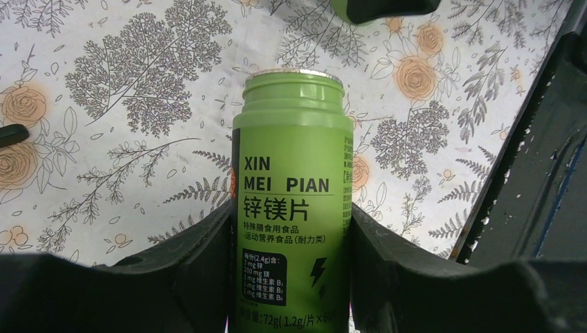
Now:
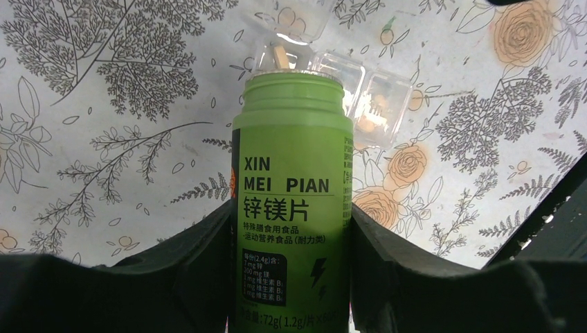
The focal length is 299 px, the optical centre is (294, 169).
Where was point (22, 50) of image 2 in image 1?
[74, 90]
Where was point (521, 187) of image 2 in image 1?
[453, 192]
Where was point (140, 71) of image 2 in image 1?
[152, 103]
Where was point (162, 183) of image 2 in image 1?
[158, 186]
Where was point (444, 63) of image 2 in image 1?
[367, 98]
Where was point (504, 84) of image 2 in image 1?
[414, 112]
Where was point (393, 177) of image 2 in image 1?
hidden
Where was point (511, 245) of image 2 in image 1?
[462, 248]
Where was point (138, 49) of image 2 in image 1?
[152, 89]
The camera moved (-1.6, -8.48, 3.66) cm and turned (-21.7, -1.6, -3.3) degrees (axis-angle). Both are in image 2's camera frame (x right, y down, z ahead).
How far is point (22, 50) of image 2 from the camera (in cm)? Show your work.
Same point in image 1: (74, 90)
Lens distortion: small
With the camera's turn undone = (74, 90) rotated by (21.7, 1.6, 3.3) degrees = (52, -65)
Parallax in y = -65 − 50 = -115 px
Pixels from centre = -65 − 169 = -234 px
Depth = (focal length × move down − pixels from centre × move ahead) ÷ parallax = (299 × (-8.48) − (-234) × 3.66) ÷ (-115) = (-2535.52 − (-856.44)) ÷ (-115) = -1679.08 ÷ (-115) = 14.6 cm
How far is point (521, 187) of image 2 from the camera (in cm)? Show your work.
Same point in image 1: (453, 192)
Lens distortion: small
With the camera's turn undone = (453, 192) rotated by (21.7, 1.6, 3.3) degrees = (472, 86)
Parallax in y = 86 − 187 = -101 px
Pixels from centre = 86 − 169 = -83 px
Depth = (focal length × move down − pixels from centre × move ahead) ÷ parallax = (299 × (-8.48) − (-83) × 3.66) ÷ (-101) = (-2535.52 − (-303.78)) ÷ (-101) = -2231.74 ÷ (-101) = 22.1 cm
